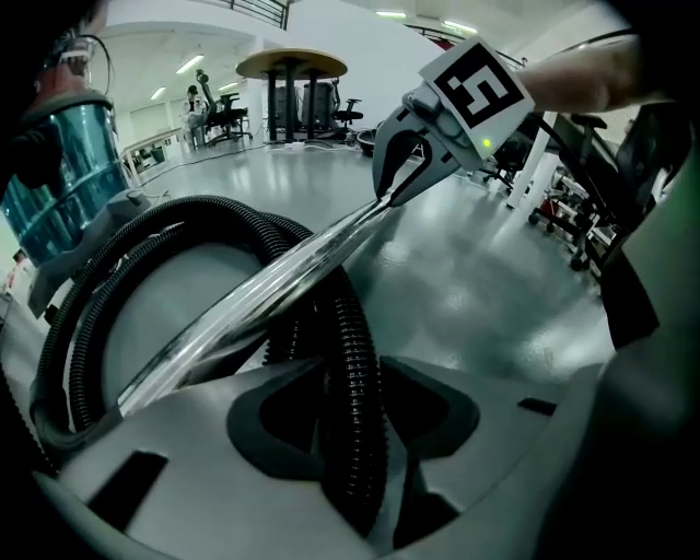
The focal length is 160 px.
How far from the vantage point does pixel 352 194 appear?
0.408 metres

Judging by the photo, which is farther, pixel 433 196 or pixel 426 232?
pixel 433 196

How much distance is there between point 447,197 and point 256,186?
0.659 meters

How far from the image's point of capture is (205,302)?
157mm

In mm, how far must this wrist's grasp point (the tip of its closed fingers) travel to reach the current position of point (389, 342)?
61

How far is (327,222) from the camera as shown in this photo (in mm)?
297

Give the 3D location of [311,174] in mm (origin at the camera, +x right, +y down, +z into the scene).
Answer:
(-135, -348, 503)

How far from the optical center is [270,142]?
1.172 m

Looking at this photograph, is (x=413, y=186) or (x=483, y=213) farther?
(x=483, y=213)

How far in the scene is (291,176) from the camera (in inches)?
18.63

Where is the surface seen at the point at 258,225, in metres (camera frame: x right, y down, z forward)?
(-0.091, -0.050, 0.148)

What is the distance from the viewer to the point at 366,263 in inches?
9.35

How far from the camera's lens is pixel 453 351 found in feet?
0.518

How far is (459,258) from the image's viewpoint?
0.914ft

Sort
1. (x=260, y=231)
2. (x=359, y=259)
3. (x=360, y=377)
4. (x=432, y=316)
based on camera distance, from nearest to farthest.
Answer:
(x=360, y=377)
(x=260, y=231)
(x=432, y=316)
(x=359, y=259)

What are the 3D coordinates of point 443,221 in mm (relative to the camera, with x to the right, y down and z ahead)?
(237, -141, 381)

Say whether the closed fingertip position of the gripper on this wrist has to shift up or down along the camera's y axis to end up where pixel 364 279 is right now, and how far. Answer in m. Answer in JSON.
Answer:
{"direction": "up", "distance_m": 0.050}

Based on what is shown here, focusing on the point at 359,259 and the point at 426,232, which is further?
the point at 426,232

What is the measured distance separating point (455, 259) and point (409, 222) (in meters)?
0.128

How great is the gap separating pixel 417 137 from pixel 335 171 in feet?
1.600

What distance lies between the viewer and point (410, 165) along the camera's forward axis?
2.930 ft

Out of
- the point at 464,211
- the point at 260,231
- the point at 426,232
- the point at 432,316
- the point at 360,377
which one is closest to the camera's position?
the point at 360,377

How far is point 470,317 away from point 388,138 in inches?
9.78

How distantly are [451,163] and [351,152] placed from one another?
106.4cm

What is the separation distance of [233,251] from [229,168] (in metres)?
0.640

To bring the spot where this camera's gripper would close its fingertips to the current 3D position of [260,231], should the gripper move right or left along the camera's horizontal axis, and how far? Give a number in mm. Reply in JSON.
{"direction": "left", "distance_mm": 95}

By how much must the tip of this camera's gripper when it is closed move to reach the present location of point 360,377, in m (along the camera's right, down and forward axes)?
(-0.002, 0.014, -0.010)
